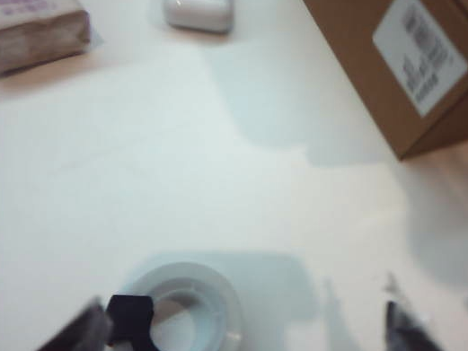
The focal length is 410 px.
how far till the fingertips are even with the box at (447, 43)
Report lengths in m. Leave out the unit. 0.125
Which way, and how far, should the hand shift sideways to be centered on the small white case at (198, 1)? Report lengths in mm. 42 left
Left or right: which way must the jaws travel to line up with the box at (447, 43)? right
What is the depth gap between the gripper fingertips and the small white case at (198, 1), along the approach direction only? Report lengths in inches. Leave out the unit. 7.2
